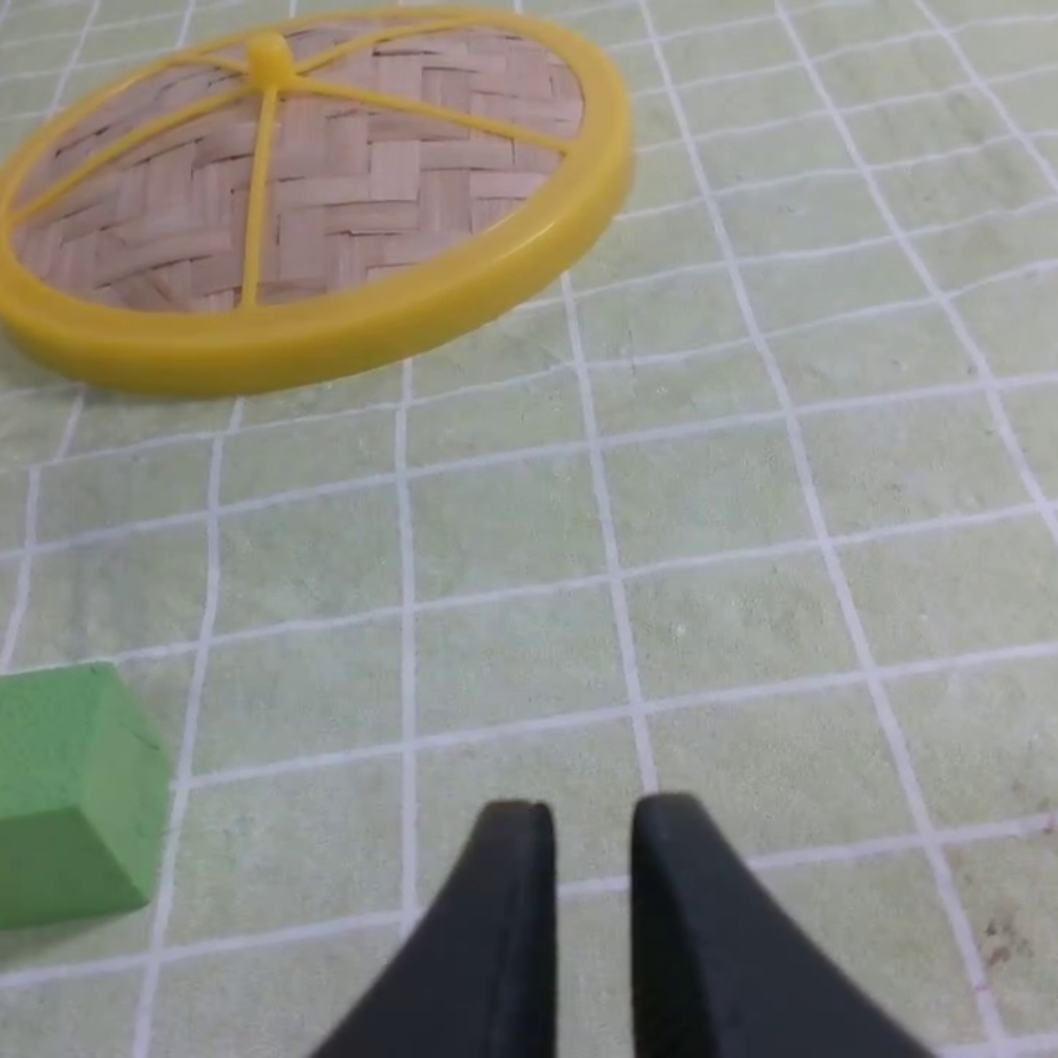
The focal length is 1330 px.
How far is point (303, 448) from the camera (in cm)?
36.1
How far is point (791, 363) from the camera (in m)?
0.357
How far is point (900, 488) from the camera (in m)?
0.315
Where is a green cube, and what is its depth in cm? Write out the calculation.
Pixel: (30, 828)
Endpoints: (16, 675), (51, 921)
Size in the image = √((51 - 16)² + (921 - 675)²) = 248 px
Actual size ≈ 4.9 cm
Depth = focal length × actual size / size in the image = 1330 × 4.9 / 248 = 26.3 cm
